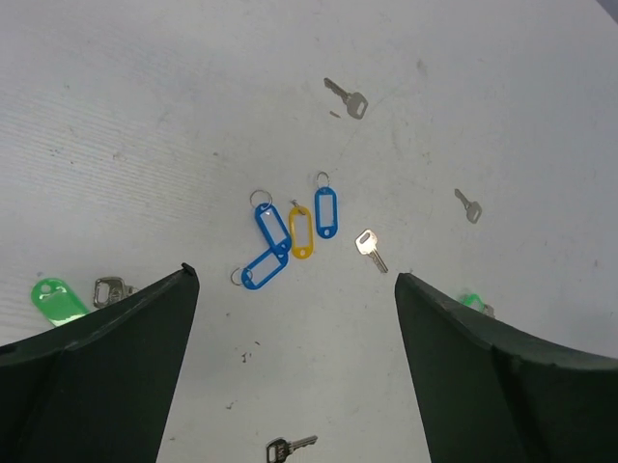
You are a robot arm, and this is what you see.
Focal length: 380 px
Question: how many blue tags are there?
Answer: there are three blue tags.

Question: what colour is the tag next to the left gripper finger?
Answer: it's green.

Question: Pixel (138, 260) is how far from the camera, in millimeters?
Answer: 286 mm

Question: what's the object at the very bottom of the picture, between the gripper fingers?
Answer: it's a key with a dark head.

